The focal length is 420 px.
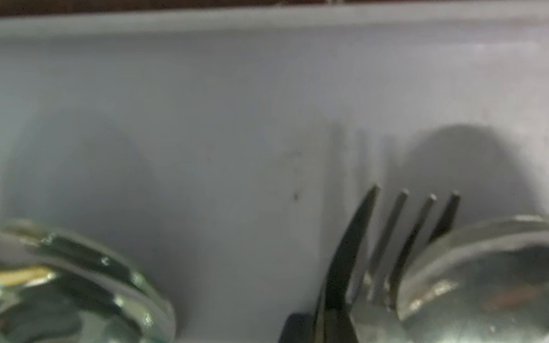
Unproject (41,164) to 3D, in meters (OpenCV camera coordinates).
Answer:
(-0.047, -0.002, 0.093)

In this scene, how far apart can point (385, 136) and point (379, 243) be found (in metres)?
0.023

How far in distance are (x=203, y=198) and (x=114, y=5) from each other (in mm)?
40

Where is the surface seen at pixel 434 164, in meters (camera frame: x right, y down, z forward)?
(0.033, -0.002, 0.084)

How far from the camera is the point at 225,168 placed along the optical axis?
89 millimetres

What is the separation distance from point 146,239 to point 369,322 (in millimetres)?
52

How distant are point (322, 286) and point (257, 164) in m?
0.031

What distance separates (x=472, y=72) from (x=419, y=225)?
32 millimetres

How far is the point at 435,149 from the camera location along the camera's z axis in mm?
83

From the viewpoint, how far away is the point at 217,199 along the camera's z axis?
3.66 inches

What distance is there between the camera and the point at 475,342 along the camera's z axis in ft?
0.288

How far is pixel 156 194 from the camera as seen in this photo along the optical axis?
0.094m

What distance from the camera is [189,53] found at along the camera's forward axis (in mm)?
79

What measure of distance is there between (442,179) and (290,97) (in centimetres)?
3.5

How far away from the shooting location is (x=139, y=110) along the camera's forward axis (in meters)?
0.085

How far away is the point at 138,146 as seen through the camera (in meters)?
0.089

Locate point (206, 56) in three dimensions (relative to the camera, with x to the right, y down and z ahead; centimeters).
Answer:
(-1.3, -2.0, 7.9)

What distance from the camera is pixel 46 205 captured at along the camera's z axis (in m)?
0.097
